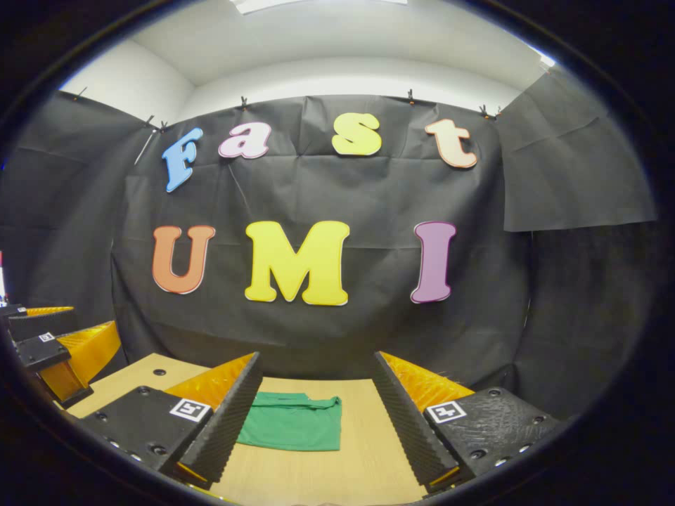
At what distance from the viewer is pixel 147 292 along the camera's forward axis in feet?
2.259

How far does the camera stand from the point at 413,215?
0.787 meters

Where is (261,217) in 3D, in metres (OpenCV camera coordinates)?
(-0.273, -0.147, 0.773)

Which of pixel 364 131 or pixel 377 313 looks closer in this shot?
pixel 377 313

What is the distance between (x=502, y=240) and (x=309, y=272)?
0.787 m

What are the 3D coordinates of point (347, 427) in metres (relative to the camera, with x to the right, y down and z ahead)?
(0.041, 0.535, 0.435)

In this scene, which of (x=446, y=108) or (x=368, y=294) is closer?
(x=368, y=294)

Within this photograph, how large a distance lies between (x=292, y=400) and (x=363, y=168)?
97.6 centimetres

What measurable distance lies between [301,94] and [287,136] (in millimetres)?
427

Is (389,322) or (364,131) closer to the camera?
(389,322)

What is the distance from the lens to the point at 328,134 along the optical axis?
0.855 m

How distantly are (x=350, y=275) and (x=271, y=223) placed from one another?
13.48 inches

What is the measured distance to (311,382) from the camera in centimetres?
70.0

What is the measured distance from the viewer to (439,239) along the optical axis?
0.758 metres

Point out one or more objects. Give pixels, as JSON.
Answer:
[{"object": "shirt", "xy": [291, 431]}, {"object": "desk", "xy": [361, 457]}]

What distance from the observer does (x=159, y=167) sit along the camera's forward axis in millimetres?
808

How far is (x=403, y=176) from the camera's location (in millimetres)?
824

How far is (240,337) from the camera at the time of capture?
2.282ft
